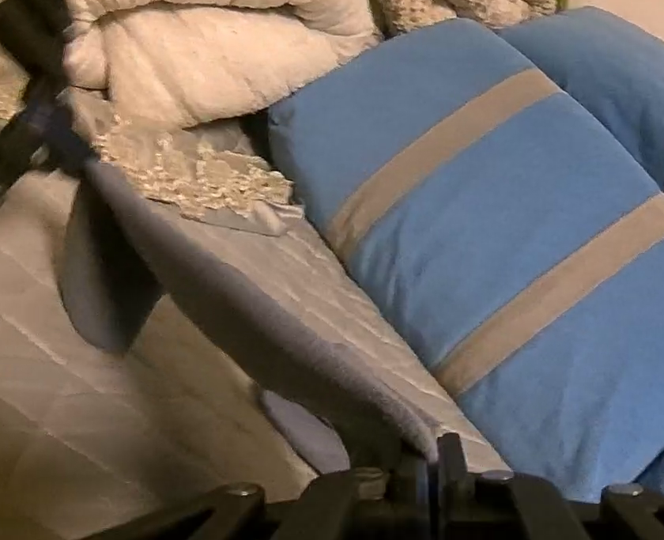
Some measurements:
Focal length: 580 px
[INFO] the spot at pixel (240, 145) range from camera: 73.0 cm
[INFO] the rolled white quilt at pixel (209, 6) camera distance: 57.8 cm
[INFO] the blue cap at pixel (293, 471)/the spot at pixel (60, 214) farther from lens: not found
[INFO] real distance the spot at pixel (639, 399) to the spot at pixel (643, 186): 24.1 cm
